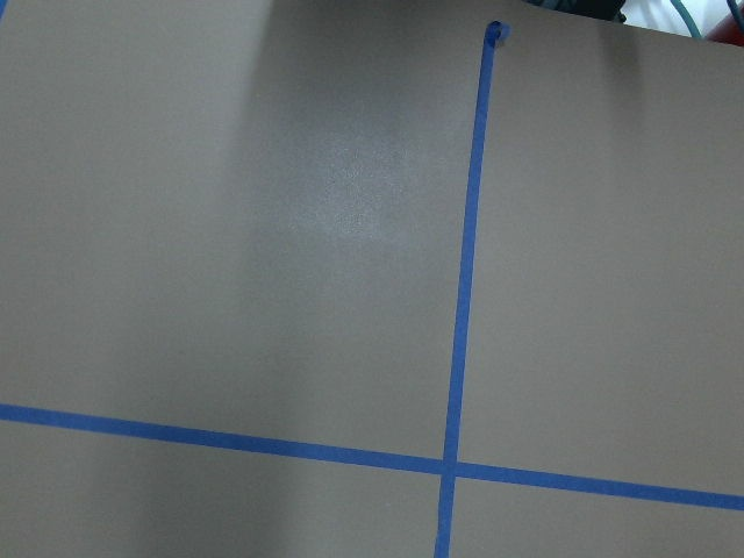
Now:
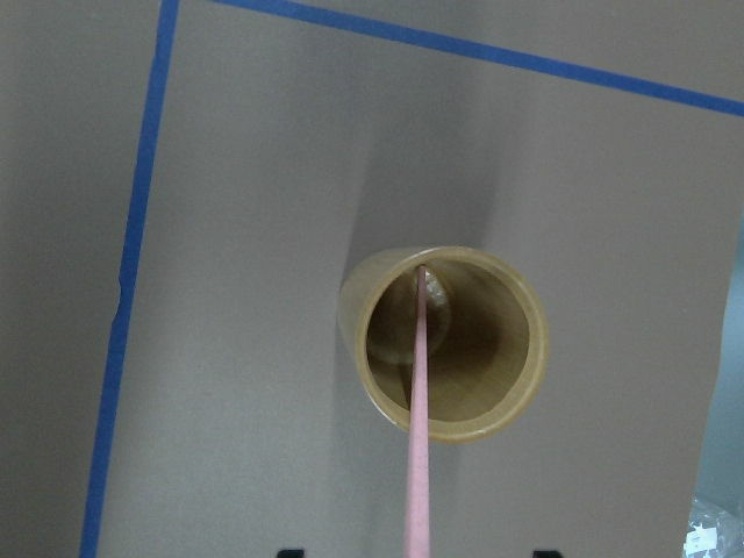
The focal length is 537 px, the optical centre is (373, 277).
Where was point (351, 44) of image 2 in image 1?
[601, 507]
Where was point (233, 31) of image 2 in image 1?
[502, 506]
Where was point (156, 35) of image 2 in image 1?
[438, 516]
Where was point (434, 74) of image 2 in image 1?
[674, 527]
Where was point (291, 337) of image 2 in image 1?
out of view
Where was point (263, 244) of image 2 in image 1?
out of view
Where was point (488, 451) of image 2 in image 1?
out of view
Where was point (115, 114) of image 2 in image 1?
out of view
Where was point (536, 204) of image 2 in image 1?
out of view
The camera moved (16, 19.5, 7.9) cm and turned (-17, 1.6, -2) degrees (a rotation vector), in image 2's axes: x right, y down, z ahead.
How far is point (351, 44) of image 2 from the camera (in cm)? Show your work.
In image 1: (601, 507)
Lens distortion: small
With the camera's turn undone = (601, 507) rotated by (17, -1.6, 2) degrees = (562, 340)
Disparity in y = 340 - 44 = 296 px
Pixels from centre = 340 - 277 = 63 px
Depth = (focal length * move down - pixels from centre * move ahead) / disparity = (537 * 19.5 - 63 * 7.9) / 296 = (10471.5 - 497.7) / 296 = 9973.8 / 296 = 33.7 cm
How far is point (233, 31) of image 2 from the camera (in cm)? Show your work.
In image 1: (502, 506)
Lens distortion: small
With the camera's turn undone = (502, 506) rotated by (17, -1.6, 2) degrees = (472, 337)
Disparity in y = 337 - 31 = 306 px
Pixels from centre = 337 - 277 = 60 px
Depth = (focal length * move down - pixels from centre * move ahead) / disparity = (537 * 19.5 - 60 * 7.9) / 306 = (10471.5 - 474) / 306 = 9997.5 / 306 = 32.7 cm
